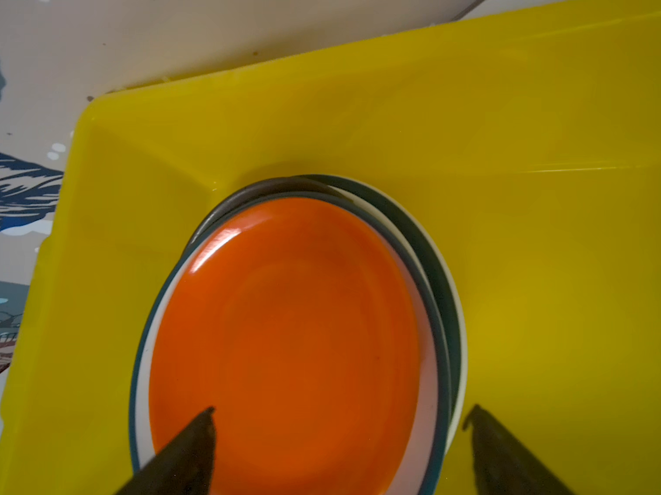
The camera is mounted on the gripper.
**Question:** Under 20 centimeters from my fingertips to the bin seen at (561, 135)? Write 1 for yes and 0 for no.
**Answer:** 1

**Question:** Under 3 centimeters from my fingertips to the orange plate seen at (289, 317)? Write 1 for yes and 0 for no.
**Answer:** 0

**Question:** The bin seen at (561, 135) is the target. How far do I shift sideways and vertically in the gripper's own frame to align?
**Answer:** right by 10.2 centimeters, up by 7.4 centimeters

